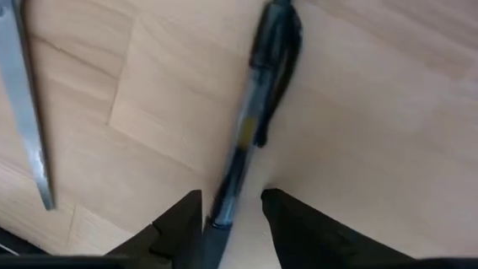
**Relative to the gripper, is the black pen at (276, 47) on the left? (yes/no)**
No

